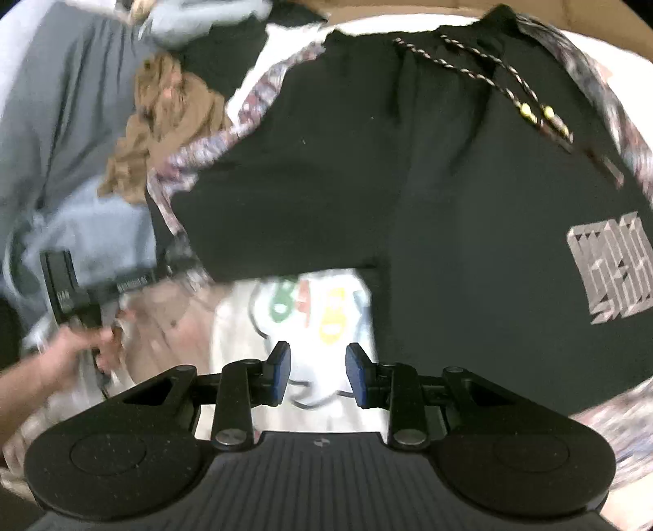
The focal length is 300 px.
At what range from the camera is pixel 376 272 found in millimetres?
244

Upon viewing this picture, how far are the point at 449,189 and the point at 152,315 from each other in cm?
39.2

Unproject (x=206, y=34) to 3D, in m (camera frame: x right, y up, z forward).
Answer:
(-0.225, 0.462, 0.406)

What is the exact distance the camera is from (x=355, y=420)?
0.229 m

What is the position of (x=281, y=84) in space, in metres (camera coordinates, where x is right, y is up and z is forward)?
(-0.060, 0.266, 0.354)

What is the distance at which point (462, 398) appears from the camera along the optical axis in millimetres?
68

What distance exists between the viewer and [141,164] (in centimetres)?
38.4

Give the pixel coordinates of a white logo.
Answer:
(613, 265)

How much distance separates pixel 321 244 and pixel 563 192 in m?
0.219

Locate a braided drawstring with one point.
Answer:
(489, 82)

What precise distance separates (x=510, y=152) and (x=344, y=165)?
15.2 centimetres

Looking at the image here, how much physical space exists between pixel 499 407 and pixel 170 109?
54.4 centimetres

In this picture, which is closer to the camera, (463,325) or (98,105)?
(463,325)

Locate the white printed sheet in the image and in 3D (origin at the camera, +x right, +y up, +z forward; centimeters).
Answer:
[310, 311], at (-1.3, -3.0, 27.6)

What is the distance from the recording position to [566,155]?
0.614 ft

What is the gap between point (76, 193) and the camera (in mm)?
444

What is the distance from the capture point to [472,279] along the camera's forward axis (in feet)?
0.676

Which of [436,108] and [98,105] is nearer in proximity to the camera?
[436,108]

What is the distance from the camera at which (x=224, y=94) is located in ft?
1.388
